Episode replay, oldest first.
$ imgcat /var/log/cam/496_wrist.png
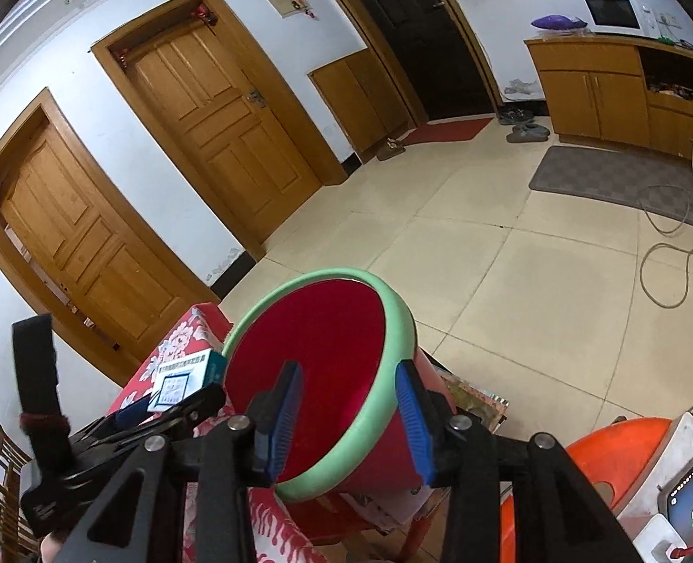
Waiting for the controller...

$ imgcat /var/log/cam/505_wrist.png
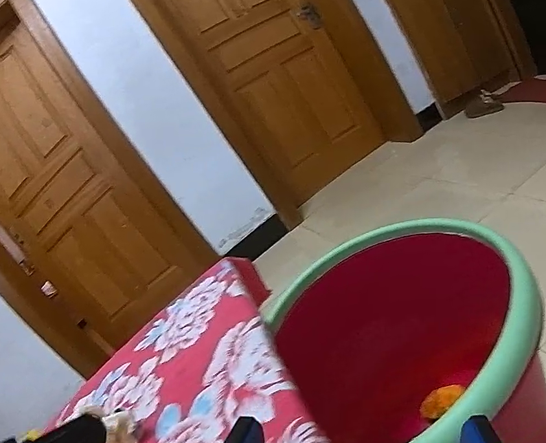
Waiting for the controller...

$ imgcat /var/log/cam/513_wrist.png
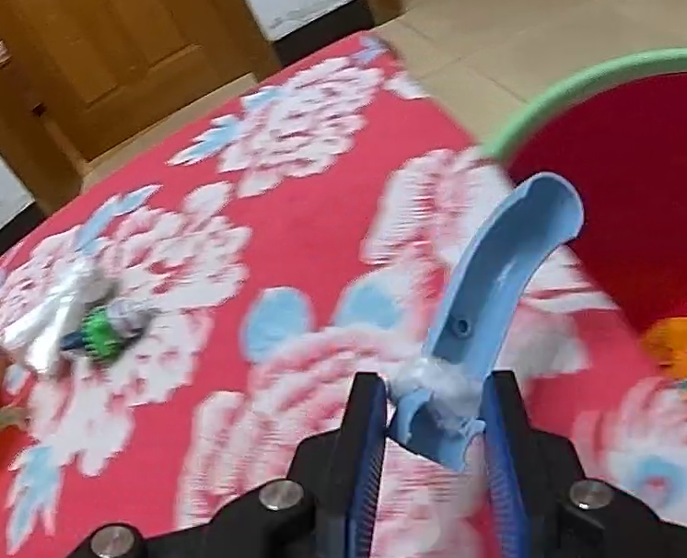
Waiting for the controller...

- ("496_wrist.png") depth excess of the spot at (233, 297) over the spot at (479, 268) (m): 0.87
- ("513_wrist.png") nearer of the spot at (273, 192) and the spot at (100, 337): spot at (100, 337)
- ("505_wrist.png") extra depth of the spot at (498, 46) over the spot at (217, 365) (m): 1.87
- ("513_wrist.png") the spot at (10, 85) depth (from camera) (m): 1.71
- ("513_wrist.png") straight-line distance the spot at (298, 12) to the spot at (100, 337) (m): 1.69
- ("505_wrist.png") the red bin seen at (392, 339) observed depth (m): 0.40
